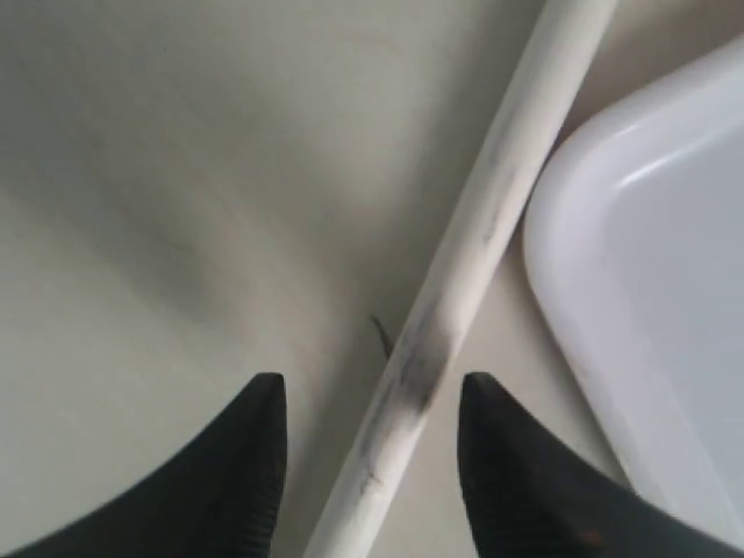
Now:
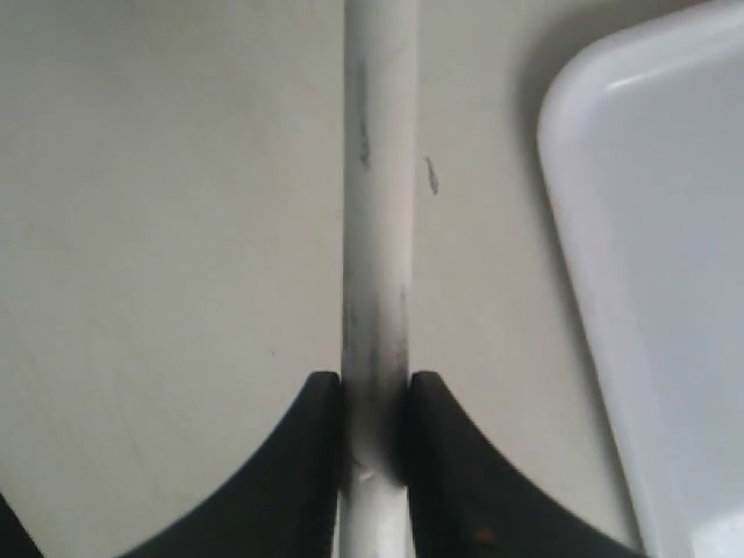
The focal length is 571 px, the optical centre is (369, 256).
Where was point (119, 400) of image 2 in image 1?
out of view
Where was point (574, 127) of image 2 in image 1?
[575, 237]
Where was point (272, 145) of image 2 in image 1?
[144, 330]
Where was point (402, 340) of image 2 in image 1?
moved
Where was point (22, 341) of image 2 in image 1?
out of view
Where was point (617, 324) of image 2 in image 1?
[697, 508]
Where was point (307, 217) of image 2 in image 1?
hidden
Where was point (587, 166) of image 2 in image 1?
[606, 289]
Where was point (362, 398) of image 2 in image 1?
moved
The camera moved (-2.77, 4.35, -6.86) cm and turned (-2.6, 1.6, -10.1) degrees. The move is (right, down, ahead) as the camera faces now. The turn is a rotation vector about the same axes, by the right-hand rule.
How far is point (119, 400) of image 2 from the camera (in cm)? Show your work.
Same point in image 1: out of view, so can't triangulate
Estimated depth ≈ 23.6 cm
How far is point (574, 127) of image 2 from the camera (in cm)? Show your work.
Same point in image 1: (575, 237)
Lens distortion: small
Corrected for the turn = (575, 237) rotated by (2.6, -1.6, 10.1) degrees = (560, 246)
Shift in y = 246 - 127 = 119 px
Pixels from centre = 246 - 256 = -10 px
Depth = (focal length · move down - pixels from centre · move ahead) / shift = (571 · 4.35 - (-10) · (-6.86)) / 119 = (2483.85 - 68.6) / 119 = 2415.25 / 119 = 20.3 cm
